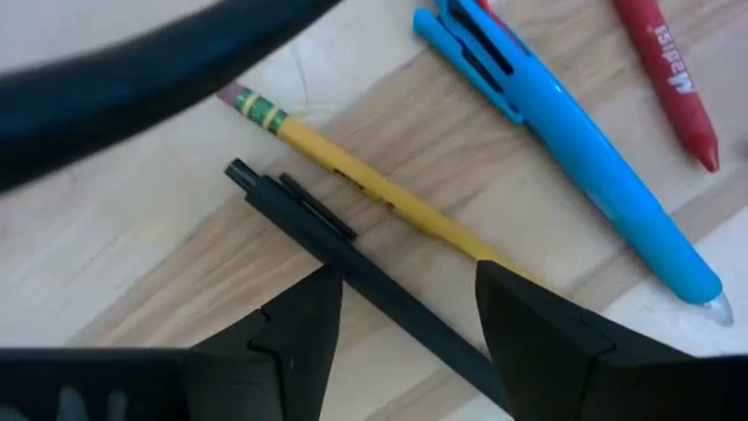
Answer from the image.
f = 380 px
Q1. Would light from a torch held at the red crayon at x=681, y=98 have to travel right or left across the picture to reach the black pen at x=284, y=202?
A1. left

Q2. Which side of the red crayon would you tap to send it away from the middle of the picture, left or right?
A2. left

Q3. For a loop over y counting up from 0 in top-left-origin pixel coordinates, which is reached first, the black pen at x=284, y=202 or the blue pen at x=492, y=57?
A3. the blue pen

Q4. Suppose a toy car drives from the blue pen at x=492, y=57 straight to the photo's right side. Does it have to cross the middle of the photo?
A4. no

